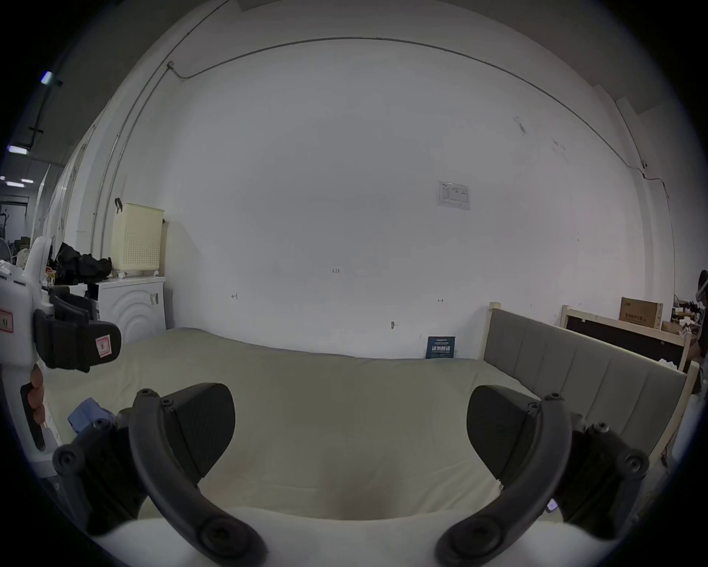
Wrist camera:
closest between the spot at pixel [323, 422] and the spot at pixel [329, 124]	spot at pixel [323, 422]
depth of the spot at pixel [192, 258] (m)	1.170
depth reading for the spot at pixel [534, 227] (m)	1.093
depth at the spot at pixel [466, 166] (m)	1.087
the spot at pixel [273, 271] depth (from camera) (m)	1.153
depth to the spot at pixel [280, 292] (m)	1.158
